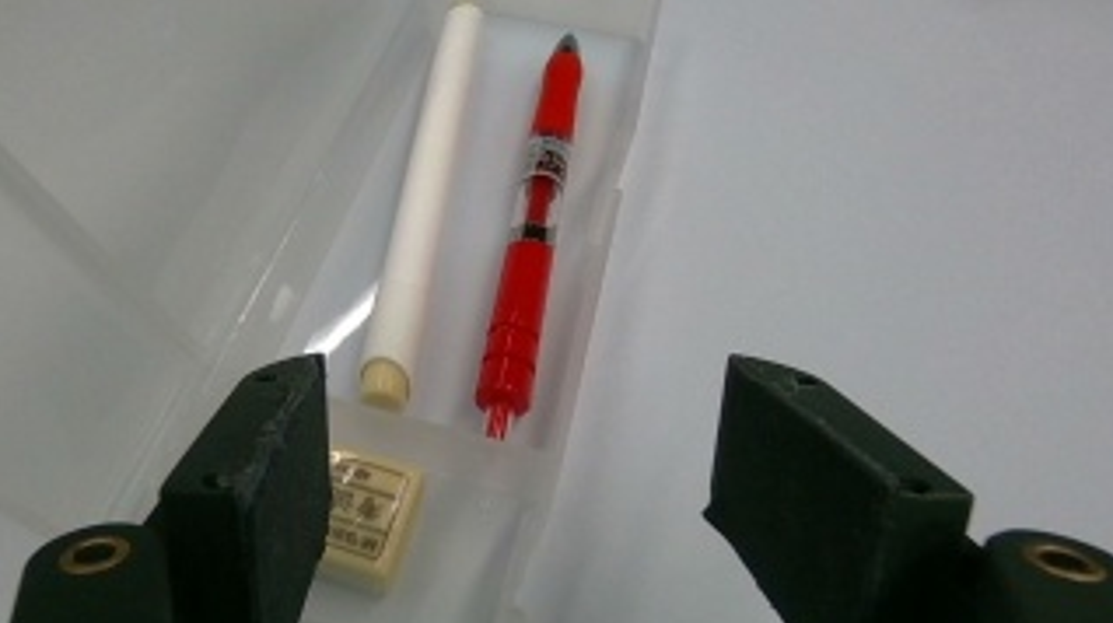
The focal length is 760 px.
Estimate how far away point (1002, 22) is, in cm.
26.0
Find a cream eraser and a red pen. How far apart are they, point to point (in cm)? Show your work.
Cream eraser: pixel (379, 484), depth: about 14.7 cm
Red pen: pixel (512, 348), depth: about 16.3 cm
Offset across the image: about 3.8 cm
Depth offset = 16.3 - 14.7 = 1.6 cm
Total distance = sqrt(offset across the image^2 + depth offset^2) = sqrt(3.8^2 + 1.6^2) = 4.1 cm
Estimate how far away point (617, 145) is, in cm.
22.2
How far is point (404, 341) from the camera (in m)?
0.168
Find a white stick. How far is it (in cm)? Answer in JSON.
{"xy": [393, 334], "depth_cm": 16.9}
